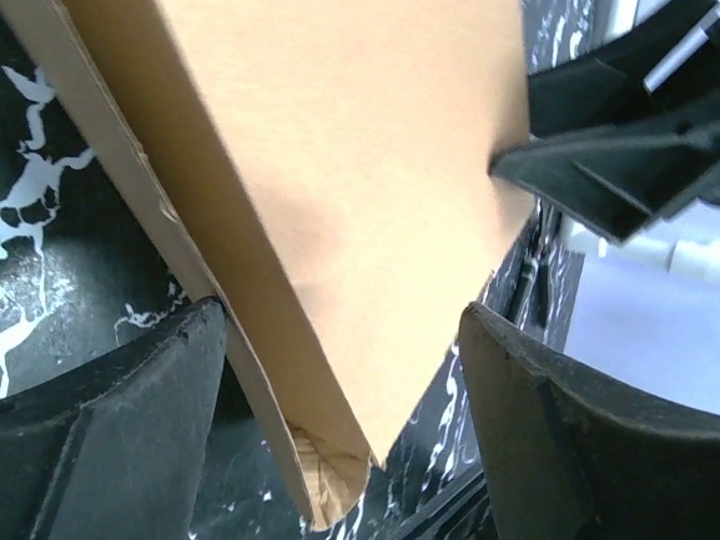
Input: Would the gripper have to move left or right to meet the box near (287, 75)?
Output: Left, judging by the image.
Input: Would the gripper still be short of the box near (287, 75) after advancing 2 cm in the direction it points?
Output: Yep.
